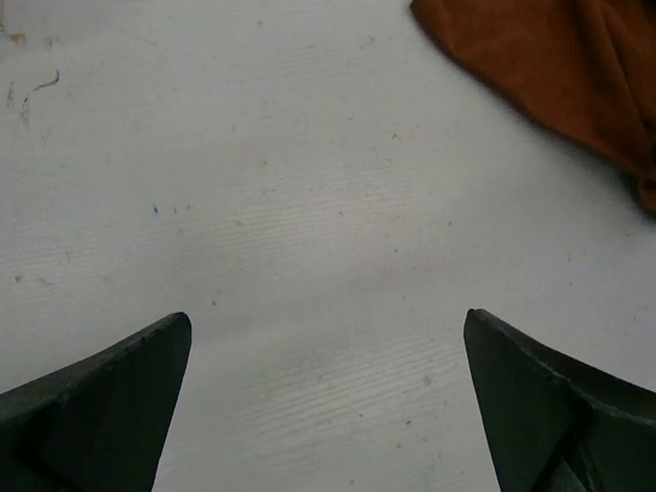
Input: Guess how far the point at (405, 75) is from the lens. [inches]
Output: Maybe 12.6 inches.
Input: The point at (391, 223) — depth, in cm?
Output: Roughly 30.8 centimeters.
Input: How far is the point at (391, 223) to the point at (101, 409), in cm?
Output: Roughly 23.4 centimeters.
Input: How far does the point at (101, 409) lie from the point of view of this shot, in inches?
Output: Approximately 3.8 inches.
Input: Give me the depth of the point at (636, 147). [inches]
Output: 13.1 inches.
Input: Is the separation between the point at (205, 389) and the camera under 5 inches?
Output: No
